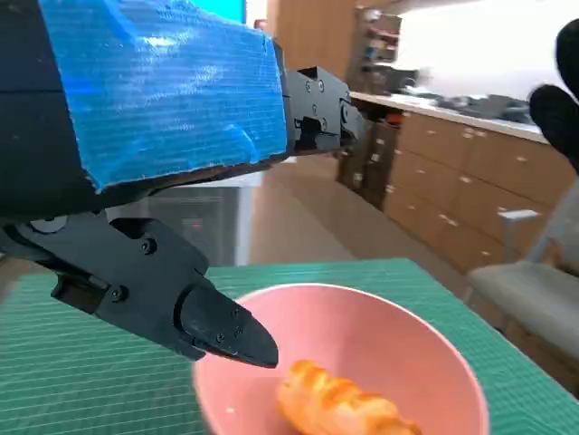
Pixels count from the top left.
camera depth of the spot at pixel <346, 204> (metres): 2.97
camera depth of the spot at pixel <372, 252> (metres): 2.20
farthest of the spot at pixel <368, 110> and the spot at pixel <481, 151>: spot at pixel <368, 110>
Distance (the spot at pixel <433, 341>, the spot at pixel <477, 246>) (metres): 1.96
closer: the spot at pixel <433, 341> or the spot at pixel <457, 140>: spot at pixel <433, 341>
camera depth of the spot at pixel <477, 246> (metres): 2.00
